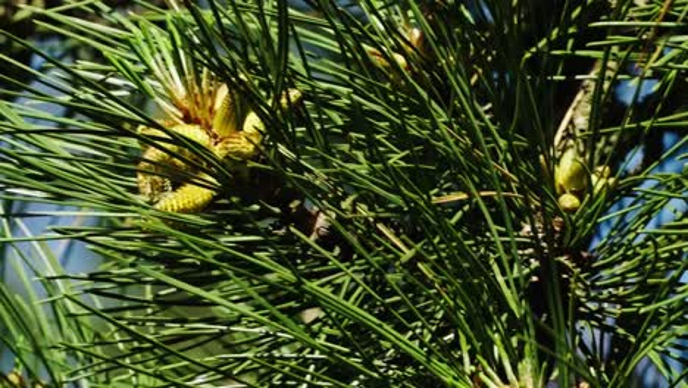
Would you say the yellow pine cone located at (187, 199) sits under 0.28 m away from the camera?
No
Estimate the camera's range to the green bud located at (571, 174). Answer in a sentence.
I'd estimate 0.714 m.
Checking: how far is the spot at pixel (177, 68) from my camera right now? Tell me briefly.
Maybe 0.714 m.
Range to the spot at pixel (365, 228)? Answer in a sentence.
The spot at pixel (365, 228) sits about 0.660 m away.
What's the camera depth reading for the spot at pixel (678, 182)? Tell me briefly.
Depth: 0.687 m.
